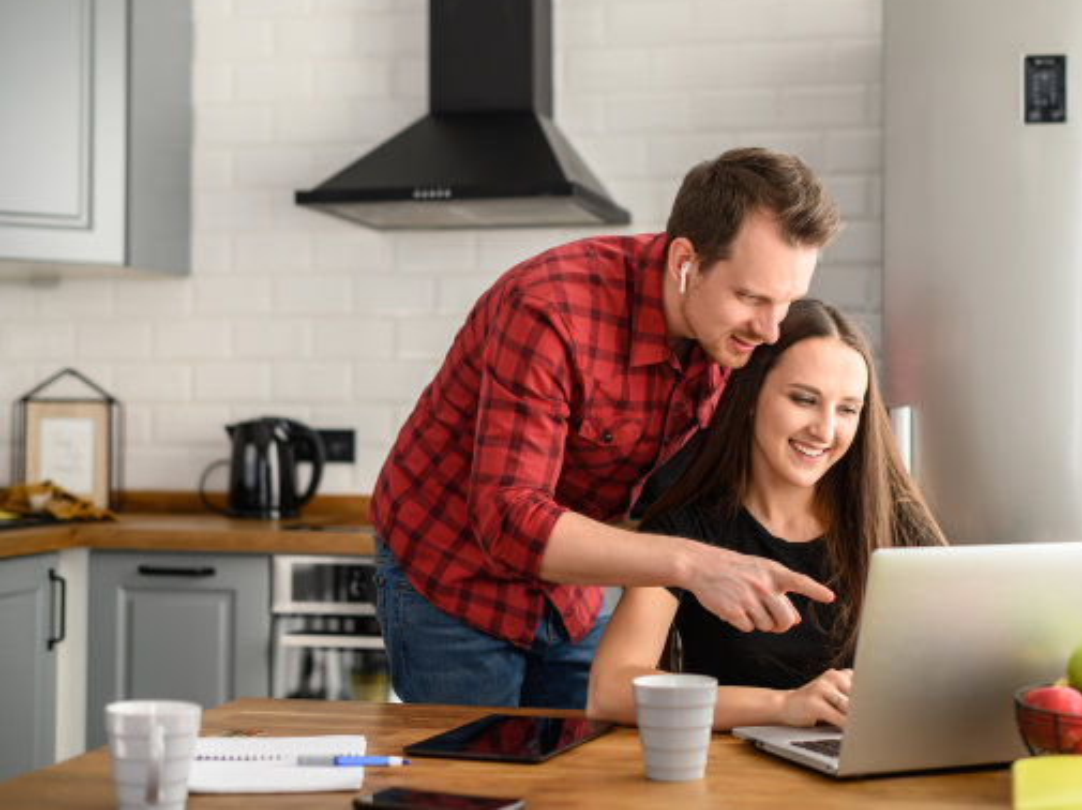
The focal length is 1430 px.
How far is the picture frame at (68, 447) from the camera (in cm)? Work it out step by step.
Edges: (73, 368), (73, 495)
Actual span ≈ 33.5 cm
Apparent span = 495 − 368 = 127 px
Depth = focal length × actual span / apparent span = 1430 × 33.5 / 127 = 377.2 cm
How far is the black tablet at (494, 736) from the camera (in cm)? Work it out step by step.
Edges: (404, 753), (611, 727)
Actual span ≈ 21.2 cm
Apparent span = √((611 − 404)² + (753 − 727)²) = 209 px
Depth = focal length × actual span / apparent span = 1430 × 21.2 / 209 = 145.1 cm
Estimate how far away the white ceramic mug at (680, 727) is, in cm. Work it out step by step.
Edges: (674, 673), (674, 782)
Actual span ≈ 9.9 cm
Apparent span = 782 − 673 = 109 px
Depth = focal length × actual span / apparent span = 1430 × 9.9 / 109 = 129.9 cm
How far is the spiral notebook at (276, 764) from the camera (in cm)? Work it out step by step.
Edges: (189, 772), (364, 768)
Actual span ≈ 16.3 cm
Apparent span = √((364 − 189)² + (772 − 768)²) = 175 px
Depth = focal length × actual span / apparent span = 1430 × 16.3 / 175 = 133.2 cm
